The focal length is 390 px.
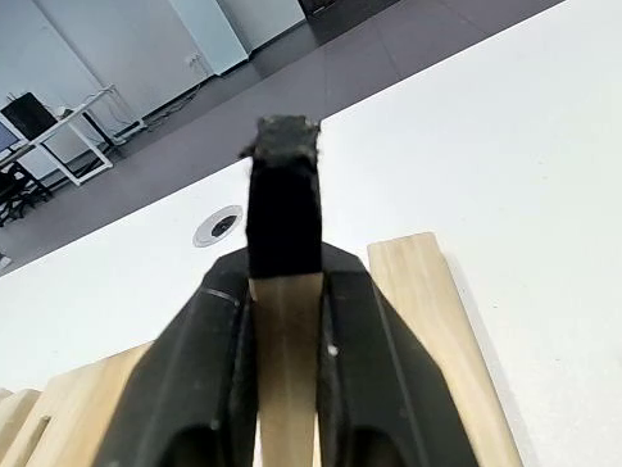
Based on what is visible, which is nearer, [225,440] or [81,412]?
[225,440]

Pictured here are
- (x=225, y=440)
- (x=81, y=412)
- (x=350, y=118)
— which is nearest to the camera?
(x=225, y=440)

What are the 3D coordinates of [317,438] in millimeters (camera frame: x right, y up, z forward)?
(1, -39, 75)

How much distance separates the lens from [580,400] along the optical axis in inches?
5.30

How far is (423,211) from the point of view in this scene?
245mm

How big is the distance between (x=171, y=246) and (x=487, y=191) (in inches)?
11.26

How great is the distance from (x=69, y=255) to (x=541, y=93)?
550mm

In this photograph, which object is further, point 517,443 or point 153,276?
point 153,276

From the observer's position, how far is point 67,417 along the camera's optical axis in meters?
0.22

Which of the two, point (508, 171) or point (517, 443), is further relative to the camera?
point (508, 171)

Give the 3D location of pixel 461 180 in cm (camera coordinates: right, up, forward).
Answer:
(9.4, 3.4, 24.9)

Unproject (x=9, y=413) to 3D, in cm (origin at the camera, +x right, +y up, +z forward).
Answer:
(-20.3, -12.1, 25.4)

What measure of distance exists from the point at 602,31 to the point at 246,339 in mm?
363

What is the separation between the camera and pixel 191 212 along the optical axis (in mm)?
419

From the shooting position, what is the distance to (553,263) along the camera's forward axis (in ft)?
0.58

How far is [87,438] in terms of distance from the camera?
0.20 meters

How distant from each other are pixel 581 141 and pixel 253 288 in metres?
0.23

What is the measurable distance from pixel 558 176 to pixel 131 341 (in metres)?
0.30

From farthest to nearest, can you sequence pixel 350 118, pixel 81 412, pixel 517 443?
pixel 350 118, pixel 81 412, pixel 517 443

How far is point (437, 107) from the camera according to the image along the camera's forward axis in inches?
13.03

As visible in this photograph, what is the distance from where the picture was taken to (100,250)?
1.535ft

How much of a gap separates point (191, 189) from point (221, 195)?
0.239 ft

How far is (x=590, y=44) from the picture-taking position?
28.9cm
